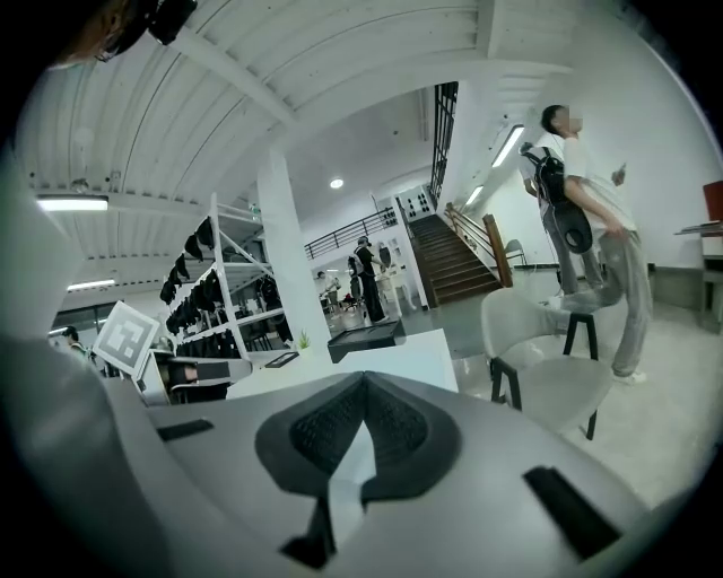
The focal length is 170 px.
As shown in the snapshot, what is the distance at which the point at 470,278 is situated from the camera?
10.600ft

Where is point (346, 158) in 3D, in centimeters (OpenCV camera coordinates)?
(-67.9, -504.7, 562.5)

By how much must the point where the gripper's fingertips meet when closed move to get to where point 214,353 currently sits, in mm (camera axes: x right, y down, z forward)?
(-1102, 428, 871)

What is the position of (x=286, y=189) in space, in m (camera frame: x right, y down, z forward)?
(-0.793, -1.026, 1.512)

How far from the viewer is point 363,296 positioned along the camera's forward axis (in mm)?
3406

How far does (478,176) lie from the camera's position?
3.414 metres

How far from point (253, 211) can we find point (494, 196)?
529.7 cm

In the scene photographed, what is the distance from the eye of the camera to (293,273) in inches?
55.59

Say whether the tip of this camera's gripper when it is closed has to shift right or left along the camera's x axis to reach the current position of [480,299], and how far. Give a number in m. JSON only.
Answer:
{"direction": "right", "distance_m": 1.969}

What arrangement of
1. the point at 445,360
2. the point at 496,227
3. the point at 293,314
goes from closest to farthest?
1. the point at 445,360
2. the point at 293,314
3. the point at 496,227

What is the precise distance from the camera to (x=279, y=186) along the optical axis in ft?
4.713

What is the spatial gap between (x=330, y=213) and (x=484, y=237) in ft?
21.201

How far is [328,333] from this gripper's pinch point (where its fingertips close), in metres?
1.581

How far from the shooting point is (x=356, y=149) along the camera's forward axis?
5.331m

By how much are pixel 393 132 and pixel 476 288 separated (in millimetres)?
6147

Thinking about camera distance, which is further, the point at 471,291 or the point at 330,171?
the point at 330,171

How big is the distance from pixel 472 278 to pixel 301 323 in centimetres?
339.2

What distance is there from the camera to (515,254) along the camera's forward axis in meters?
3.549

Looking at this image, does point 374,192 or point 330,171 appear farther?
point 374,192

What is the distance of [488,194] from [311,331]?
546.8cm

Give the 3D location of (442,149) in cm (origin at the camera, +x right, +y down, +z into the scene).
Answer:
(201.6, -359.6, 343.1)

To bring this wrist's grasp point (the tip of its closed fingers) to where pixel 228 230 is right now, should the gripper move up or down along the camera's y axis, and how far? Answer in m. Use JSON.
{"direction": "up", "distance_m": 0.618}

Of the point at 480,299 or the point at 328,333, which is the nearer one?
the point at 328,333

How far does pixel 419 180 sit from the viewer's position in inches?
254.04

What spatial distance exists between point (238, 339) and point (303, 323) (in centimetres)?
53.0

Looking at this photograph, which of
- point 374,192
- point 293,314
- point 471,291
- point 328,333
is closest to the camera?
point 293,314

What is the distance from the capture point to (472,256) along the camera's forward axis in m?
3.627
